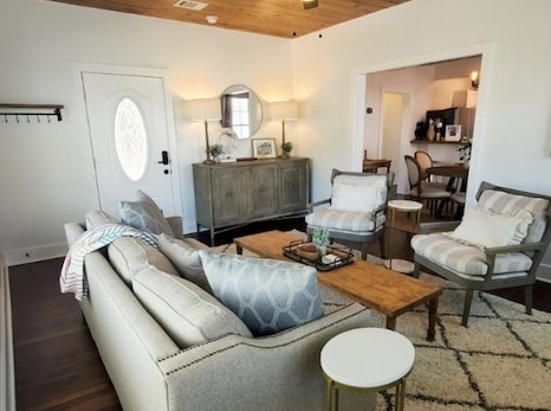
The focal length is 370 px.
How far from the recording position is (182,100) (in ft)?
14.9

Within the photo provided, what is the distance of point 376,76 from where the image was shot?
6.19 meters

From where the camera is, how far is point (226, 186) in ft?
14.9

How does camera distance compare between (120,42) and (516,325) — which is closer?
(516,325)

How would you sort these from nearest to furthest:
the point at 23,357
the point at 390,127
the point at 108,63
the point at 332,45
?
the point at 23,357 < the point at 108,63 < the point at 332,45 < the point at 390,127

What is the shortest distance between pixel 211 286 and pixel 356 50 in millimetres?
3841

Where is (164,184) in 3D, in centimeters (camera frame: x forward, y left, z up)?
(454, 136, 26)

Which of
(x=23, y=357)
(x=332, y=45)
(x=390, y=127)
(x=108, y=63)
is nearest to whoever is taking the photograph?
(x=23, y=357)

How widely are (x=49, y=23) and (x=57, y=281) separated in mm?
2456

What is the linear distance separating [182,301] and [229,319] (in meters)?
0.19

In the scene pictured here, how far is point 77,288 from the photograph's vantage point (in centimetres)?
211

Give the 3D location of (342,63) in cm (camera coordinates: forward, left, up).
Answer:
(460, -84, 176)

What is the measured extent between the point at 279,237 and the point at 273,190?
6.08ft

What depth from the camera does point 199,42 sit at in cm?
453

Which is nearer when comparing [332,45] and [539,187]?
[539,187]

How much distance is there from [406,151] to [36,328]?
6193 millimetres

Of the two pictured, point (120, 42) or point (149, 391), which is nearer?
point (149, 391)

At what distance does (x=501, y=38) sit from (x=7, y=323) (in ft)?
14.3

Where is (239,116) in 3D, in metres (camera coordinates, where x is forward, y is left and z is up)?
(5.01, 0.48, 1.20)

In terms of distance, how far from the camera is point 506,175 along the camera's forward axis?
10.5 ft

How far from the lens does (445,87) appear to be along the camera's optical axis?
683cm

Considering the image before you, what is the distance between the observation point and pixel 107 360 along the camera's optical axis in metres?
1.87

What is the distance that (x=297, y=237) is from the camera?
3211mm
